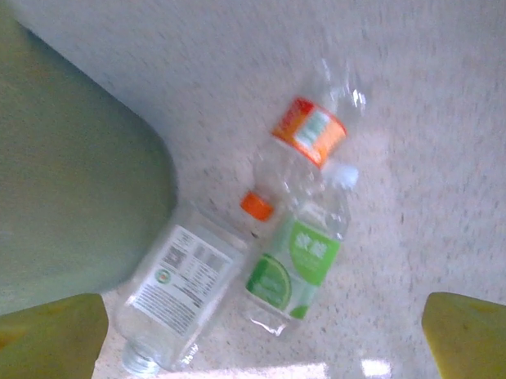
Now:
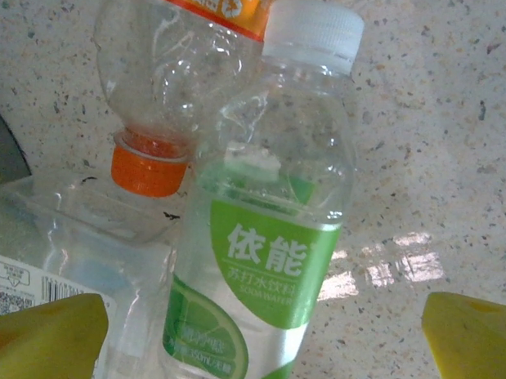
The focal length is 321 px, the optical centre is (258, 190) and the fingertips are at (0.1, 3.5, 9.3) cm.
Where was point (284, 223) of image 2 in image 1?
[320, 235]
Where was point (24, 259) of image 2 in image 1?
[194, 233]
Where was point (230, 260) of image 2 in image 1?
[295, 247]
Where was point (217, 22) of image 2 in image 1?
[311, 160]
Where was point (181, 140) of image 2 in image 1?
[274, 199]
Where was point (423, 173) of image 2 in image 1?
[375, 240]
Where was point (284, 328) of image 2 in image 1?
[311, 284]
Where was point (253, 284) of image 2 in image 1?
[302, 259]
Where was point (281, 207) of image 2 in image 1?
[320, 228]
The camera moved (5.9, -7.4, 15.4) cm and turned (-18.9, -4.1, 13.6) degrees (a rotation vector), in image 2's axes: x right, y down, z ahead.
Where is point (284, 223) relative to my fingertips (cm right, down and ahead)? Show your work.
In image 1: (320, 235)
Lens distortion: small
Corrected for the turn = (320, 235) rotated by (18.9, 4.1, -13.6) degrees = (342, 109)
Parallax in y = 109 - 223 = -114 px
Pixels from centre = 109 - 190 = -81 px
Depth = (focal length × move down - pixels from centre × move ahead) / parallax = (321 × (-7.4) - (-81) × 15.4) / (-114) = (-2375.4 - (-1247.4)) / (-114) = -1128 / (-114) = 9.9 cm
Right of the camera = (x - centre x) × depth / focal length = (284 - 258) × 9.9 / 321 = 0.8 cm
Down from the camera = (y - centre y) × depth / focal length = (223 - 190) × 9.9 / 321 = 1.0 cm
From the fingertips = (right, down, depth) - fingertips = (0.8, 1.0, 9.9) - (0.1, 3.5, 9.3) = (0.7, -2.5, 0.6) cm
Would the fingertips close on that exact spot? no
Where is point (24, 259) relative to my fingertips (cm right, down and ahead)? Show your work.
In image 1: (194, 233)
Lens distortion: small
Corrected for the turn = (194, 233) rotated by (18.9, 4.1, -13.6) degrees = (217, 138)
Parallax in x = 217 - 24 = 193 px
Pixels from centre = 217 - 258 = -41 px
Depth = (focal length × move right - pixels from centre × move ahead) / parallax = (321 × 5.9 - (-41) × 15.4) / 193 = (1893.9 - (-631.4)) / 193 = 2525.3 / 193 = 13.1 cm
Right of the camera ≈ -9.7 cm
Down from the camera ≈ 2.9 cm
From the fingertips = (right, down, depth) - fingertips = (-9.7, 2.9, 13.1) - (0.1, 3.5, 9.3) = (-9.8, -0.6, 3.8) cm
Would the fingertips close on that exact spot? no
